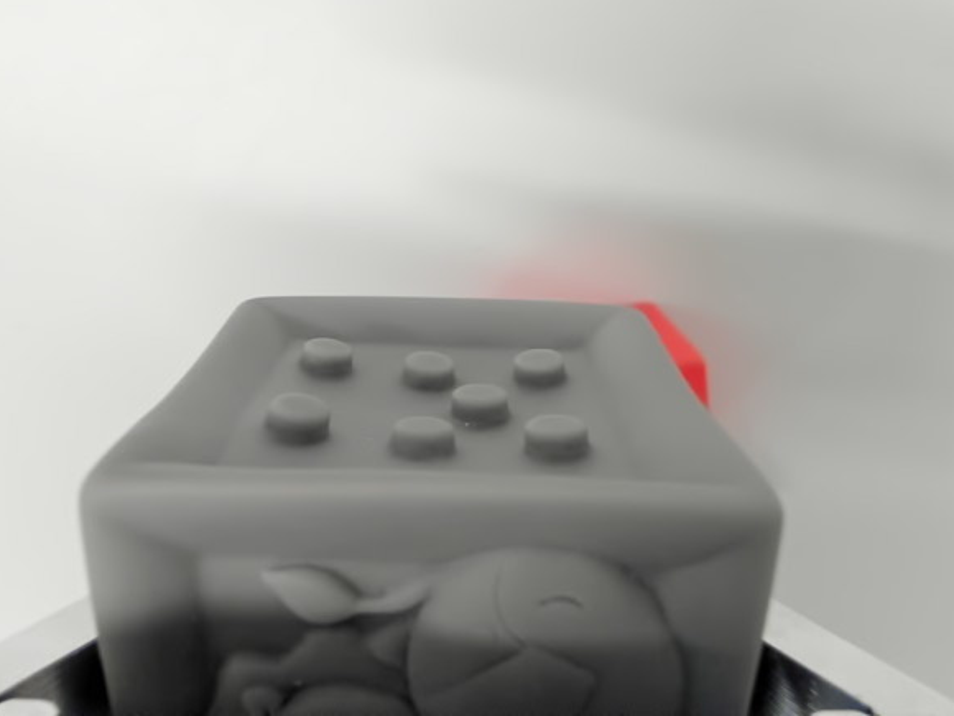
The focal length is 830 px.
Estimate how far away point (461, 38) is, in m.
0.22
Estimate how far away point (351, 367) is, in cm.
9.4
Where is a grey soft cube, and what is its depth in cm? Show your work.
Pixel: (393, 506)
Edges: (83, 506), (778, 506)
Apparent span = 778 - 83 = 695 px
True span ~ 5.8 cm
Depth = focal length * true span / apparent span = 830 * 5.8 / 695 = 6.9 cm
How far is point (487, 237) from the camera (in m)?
0.23
